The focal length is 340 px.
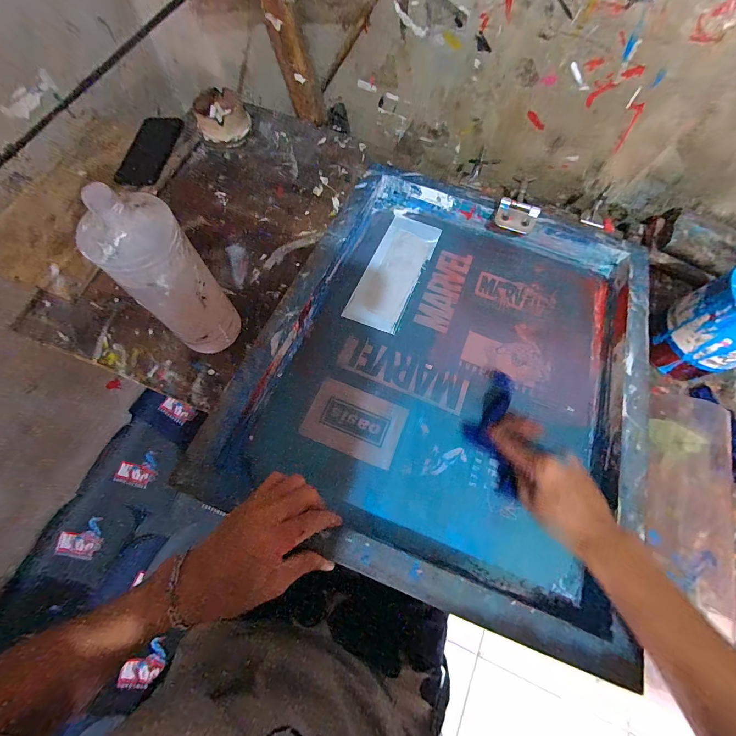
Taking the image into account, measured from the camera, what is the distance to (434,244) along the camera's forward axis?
0.54 meters

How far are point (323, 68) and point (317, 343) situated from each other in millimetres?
500

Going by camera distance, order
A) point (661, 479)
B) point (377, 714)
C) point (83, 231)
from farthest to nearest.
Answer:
point (661, 479) > point (377, 714) > point (83, 231)

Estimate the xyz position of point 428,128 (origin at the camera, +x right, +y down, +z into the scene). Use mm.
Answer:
(109, -432, 609)

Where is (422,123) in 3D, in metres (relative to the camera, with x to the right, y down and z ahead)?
(0.098, -0.439, 0.607)

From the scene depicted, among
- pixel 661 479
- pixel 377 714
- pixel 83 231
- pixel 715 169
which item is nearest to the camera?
pixel 83 231

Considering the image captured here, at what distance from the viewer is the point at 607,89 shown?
0.47 metres

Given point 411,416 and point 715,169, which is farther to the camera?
point 715,169

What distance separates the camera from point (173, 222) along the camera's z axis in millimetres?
309

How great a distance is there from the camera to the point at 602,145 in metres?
0.53

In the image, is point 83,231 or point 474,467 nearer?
point 83,231

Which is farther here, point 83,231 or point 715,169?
point 715,169

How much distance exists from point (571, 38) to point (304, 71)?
409 millimetres

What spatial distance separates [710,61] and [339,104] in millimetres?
528

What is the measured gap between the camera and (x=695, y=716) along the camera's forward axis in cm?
24.3

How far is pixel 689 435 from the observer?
0.45 metres

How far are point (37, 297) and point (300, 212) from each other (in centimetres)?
42.6

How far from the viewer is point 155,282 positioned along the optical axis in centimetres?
32.4

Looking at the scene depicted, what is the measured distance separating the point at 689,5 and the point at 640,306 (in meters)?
0.34

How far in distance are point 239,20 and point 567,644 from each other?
0.98 meters

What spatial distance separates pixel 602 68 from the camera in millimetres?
454

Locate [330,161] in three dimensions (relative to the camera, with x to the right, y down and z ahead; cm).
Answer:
(-6.9, -37.8, 61.8)

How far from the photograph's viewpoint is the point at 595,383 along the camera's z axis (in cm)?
45.1
